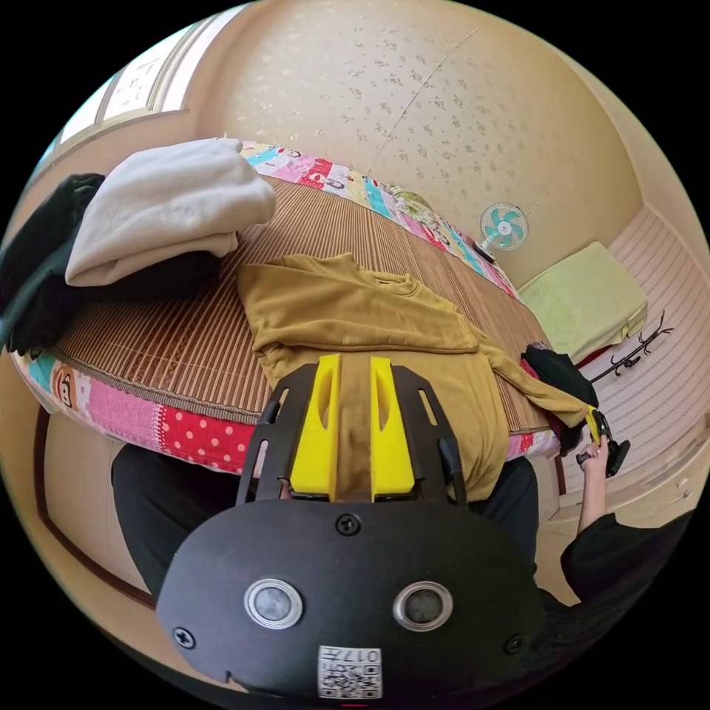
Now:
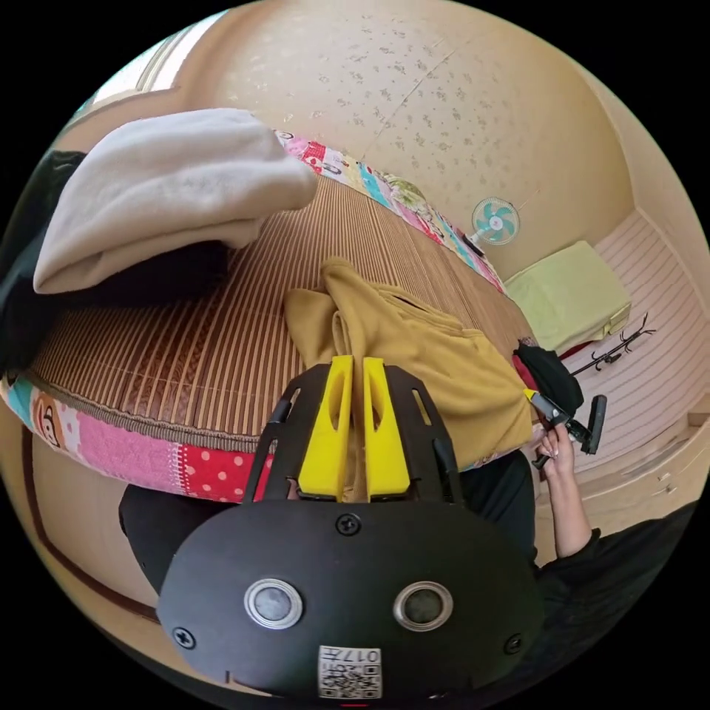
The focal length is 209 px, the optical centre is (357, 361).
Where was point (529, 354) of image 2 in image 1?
[537, 357]
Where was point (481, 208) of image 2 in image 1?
[488, 214]
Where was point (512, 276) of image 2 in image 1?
[526, 282]
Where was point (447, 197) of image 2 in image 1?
[454, 205]
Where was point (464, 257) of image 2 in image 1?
[471, 263]
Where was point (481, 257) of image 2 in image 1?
[492, 263]
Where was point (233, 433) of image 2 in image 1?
[203, 399]
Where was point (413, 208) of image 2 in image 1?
[418, 218]
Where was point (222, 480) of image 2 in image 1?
[191, 439]
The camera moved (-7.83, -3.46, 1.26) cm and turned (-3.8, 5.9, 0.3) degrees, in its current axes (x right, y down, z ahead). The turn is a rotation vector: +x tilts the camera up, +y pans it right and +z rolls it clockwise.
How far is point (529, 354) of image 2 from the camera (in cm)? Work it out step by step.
Same point in image 1: (537, 357)
Lens distortion: too large to triangulate
Depth by eye: about 70.3 cm
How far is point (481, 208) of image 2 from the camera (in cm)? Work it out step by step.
Same point in image 1: (488, 214)
Lens distortion: too large to triangulate
Depth by eye: about 120.4 cm
